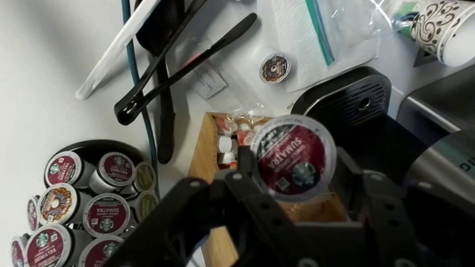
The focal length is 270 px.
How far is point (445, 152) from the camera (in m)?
0.349
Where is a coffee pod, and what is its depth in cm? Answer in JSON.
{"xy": [106, 214], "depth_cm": 31.1}
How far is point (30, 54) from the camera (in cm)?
32.0
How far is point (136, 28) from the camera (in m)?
0.304
